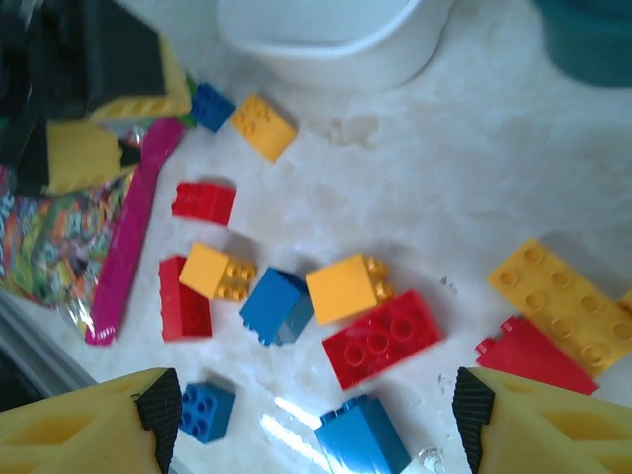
If you cropped rows off the top of the photo one at a time, which of the red lego at pixel (380, 340) or the blue lego at pixel (361, 434) would disappear first? The red lego
In standard image coordinates, where y grows downward, which of the blue lego at pixel (361, 434) or the red lego at pixel (380, 340) has the smaller y value? The red lego
